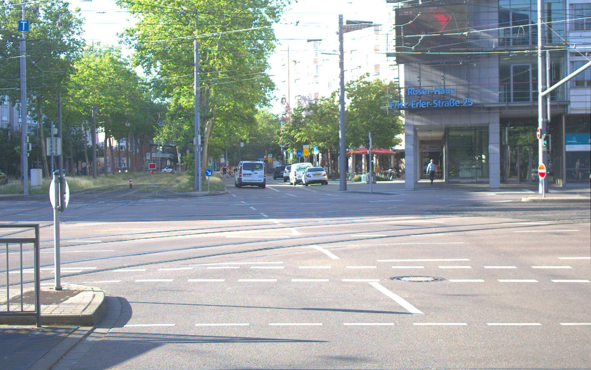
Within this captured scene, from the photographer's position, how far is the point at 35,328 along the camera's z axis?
10.1 m

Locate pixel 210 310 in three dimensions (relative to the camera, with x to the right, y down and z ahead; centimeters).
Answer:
(-90, 139, 1149)

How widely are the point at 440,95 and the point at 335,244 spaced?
145ft

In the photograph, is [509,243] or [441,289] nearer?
[441,289]

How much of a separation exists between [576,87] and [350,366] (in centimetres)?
5616

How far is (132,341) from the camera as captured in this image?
9.42 metres

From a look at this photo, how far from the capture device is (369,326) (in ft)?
33.6

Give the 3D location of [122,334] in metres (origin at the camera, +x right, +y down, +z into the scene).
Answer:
(-1.60, 1.42, 9.85)

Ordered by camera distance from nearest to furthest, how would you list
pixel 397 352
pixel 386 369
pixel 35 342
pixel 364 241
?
pixel 386 369, pixel 397 352, pixel 35 342, pixel 364 241

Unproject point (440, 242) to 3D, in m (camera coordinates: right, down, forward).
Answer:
(2.90, 1.20, 20.87)

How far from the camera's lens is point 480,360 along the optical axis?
841 centimetres

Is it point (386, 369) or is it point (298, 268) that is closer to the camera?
point (386, 369)

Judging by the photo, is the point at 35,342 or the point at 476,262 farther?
the point at 476,262

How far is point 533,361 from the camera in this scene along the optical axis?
8406 mm

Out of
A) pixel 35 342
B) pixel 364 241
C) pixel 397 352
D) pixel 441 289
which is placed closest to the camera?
pixel 397 352

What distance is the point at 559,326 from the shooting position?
407 inches

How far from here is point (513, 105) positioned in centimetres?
6155

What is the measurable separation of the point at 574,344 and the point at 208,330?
332 cm

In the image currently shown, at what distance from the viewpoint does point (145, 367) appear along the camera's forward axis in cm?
820

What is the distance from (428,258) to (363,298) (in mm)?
5118

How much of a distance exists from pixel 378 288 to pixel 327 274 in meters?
1.79

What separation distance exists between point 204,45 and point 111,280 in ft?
216

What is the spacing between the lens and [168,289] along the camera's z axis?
13350 millimetres
